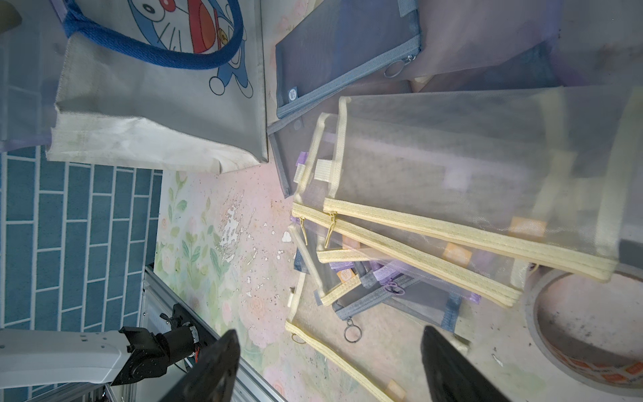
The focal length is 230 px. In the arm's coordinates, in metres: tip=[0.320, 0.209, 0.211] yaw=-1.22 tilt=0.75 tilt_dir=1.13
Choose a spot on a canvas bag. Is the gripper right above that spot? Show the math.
Canvas bag: pixel (156, 115)
Where the gripper would land: (409, 269)
Offset right in the picture: about -0.261 m
Offset up in the picture: about 0.158 m
Picture right, in the arm's axes = (cos(yaw), sin(yaw)) = (cos(-1.22), sin(-1.22)) = (0.344, -0.939)
Picture up, in the arm's axes = (-sin(yaw), cos(yaw)) = (0.939, 0.344)
Move = offset right * picture right + offset up * picture up = -0.261 * (0.344, -0.939) + 0.158 * (0.939, 0.344) = (0.059, 0.299) m
Target = tip + move = (0.320, 0.209) + (0.059, 0.299) = (0.379, 0.508) m
Distance to move = sqrt(0.059^2 + 0.299^2) = 0.305 m
Lined up (within 0.02 m)? 0.305 >= 0.02, so no
